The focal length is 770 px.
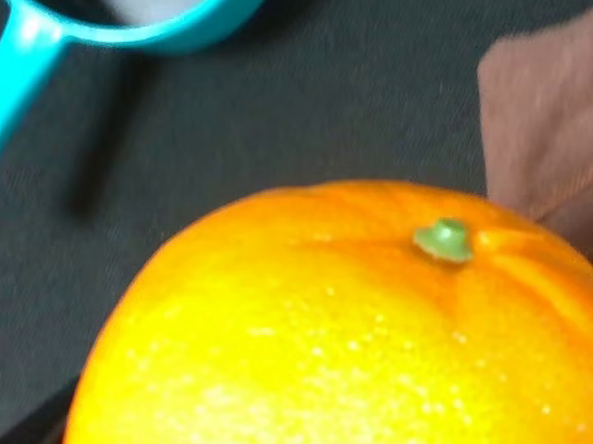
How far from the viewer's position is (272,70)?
0.324 metres

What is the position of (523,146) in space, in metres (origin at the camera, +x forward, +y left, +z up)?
(0.300, -0.089, 0.030)

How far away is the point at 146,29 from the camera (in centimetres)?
26.2

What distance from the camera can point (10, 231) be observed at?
34.4 cm

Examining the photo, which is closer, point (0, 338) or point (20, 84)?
point (20, 84)

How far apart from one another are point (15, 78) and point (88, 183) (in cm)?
7.2

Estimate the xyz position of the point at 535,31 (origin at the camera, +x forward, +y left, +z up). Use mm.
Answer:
(308, -96, 77)

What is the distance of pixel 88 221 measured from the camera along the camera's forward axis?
0.339 metres

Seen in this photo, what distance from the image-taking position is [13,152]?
1.115 ft

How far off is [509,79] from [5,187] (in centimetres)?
21.8

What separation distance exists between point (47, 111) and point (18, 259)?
6.6 cm

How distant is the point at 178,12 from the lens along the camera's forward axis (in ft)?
1.093

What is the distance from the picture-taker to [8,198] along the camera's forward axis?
0.343 meters

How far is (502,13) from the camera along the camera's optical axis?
0.309 meters

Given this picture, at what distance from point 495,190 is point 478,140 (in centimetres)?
2.5

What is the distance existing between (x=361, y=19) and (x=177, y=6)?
0.079 meters

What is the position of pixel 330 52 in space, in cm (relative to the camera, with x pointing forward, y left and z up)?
(32.0, -1.4, 7.0)

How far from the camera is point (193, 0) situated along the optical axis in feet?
1.089

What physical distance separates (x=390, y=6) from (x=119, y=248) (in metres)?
0.153
